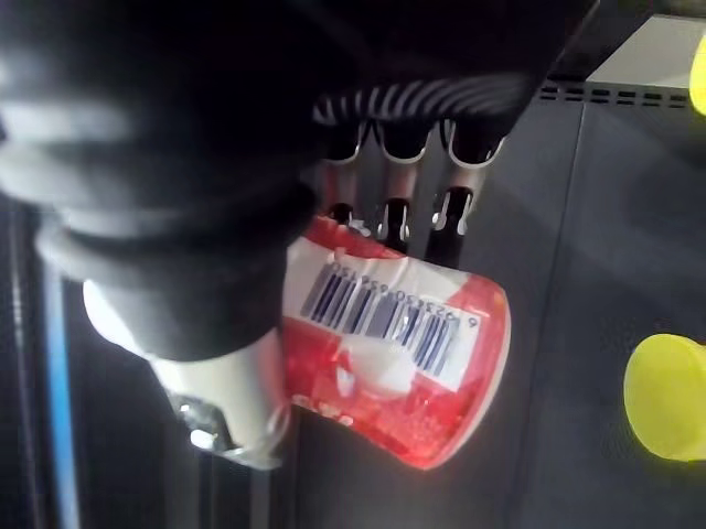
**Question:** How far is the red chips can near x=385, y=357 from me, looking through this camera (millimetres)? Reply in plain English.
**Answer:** 90 millimeters from the camera.

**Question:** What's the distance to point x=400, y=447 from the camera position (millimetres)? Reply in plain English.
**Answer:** Maybe 91 millimeters.

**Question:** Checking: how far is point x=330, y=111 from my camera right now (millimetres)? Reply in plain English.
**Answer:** Its depth is about 61 millimeters.

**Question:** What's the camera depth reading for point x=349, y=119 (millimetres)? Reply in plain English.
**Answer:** Around 65 millimeters.

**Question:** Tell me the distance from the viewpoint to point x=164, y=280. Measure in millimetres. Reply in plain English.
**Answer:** Approximately 52 millimeters.

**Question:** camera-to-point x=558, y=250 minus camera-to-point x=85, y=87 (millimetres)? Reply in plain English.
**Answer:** Roughly 340 millimeters farther from the camera.

